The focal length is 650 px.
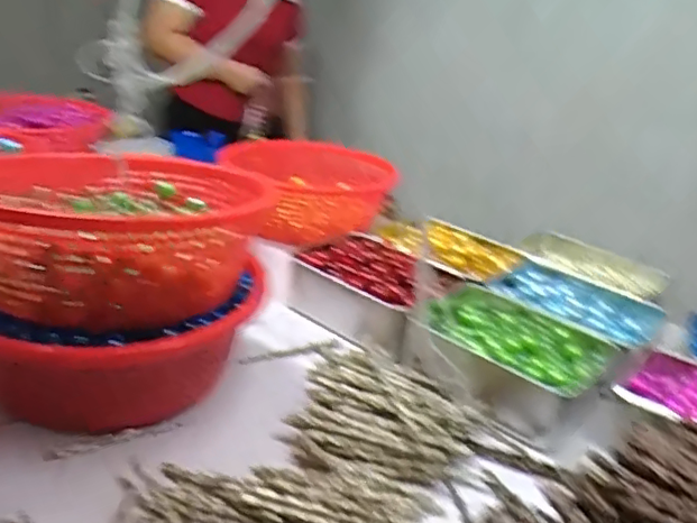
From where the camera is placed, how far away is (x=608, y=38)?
1961mm

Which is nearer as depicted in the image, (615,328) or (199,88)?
(615,328)

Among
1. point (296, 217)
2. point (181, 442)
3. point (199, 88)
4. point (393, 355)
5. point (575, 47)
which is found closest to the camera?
point (181, 442)

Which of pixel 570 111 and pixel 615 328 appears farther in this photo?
pixel 570 111

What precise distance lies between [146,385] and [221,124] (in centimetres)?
109.2

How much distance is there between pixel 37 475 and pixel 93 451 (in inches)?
2.23

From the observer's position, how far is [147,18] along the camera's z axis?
140.0 centimetres

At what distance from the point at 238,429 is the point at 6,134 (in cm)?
81.6

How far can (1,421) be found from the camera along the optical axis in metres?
0.682

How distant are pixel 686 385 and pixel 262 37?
1.338 metres

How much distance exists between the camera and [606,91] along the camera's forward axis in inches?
81.62

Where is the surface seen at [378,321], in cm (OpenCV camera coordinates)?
(4.2, 8.4, 91.4)

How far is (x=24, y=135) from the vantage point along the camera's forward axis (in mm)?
1235

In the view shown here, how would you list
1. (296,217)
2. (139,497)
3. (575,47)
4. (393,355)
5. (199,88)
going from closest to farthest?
1. (139,497)
2. (393,355)
3. (296,217)
4. (199,88)
5. (575,47)

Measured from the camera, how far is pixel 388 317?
90.6cm

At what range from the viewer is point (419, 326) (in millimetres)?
844

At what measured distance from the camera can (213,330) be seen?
2.177ft

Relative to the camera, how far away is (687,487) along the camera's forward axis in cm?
49.1

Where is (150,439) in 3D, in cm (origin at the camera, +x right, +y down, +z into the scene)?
(-21.5, 19.4, 70.6)

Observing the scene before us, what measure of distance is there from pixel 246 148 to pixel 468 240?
20.01 inches

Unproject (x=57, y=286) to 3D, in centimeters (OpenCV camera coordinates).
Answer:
(-27.7, 2.4, 61.7)

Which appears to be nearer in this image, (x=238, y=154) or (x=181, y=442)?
(x=181, y=442)

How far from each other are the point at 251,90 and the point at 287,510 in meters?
1.274
